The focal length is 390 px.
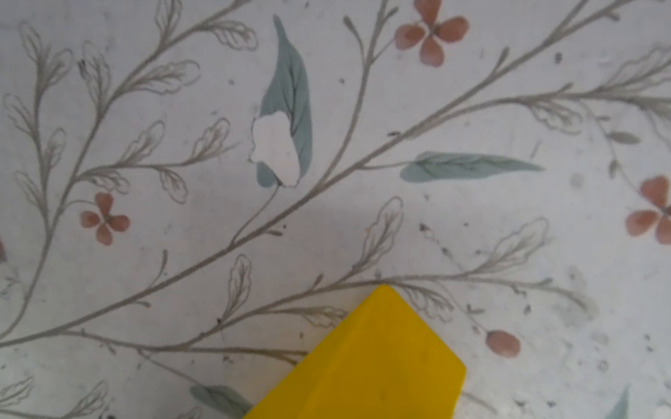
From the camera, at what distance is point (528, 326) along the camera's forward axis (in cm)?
9.9

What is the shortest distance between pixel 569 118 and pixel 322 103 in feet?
0.176

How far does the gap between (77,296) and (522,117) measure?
0.115 m

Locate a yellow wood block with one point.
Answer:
[348, 415]

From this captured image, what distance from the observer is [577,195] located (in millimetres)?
98

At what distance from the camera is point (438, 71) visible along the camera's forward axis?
0.311 ft

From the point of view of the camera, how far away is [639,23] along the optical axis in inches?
3.82

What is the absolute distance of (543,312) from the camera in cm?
9.9

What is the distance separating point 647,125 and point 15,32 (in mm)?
146

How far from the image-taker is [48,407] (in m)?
0.092

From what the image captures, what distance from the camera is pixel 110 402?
93 millimetres

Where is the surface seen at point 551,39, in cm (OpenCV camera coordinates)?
(4.4, -3.3, 9.6)

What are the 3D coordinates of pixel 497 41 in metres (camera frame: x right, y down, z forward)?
(0.033, -0.033, 0.095)

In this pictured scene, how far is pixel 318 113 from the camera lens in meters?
0.093

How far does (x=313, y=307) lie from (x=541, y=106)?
2.59 inches
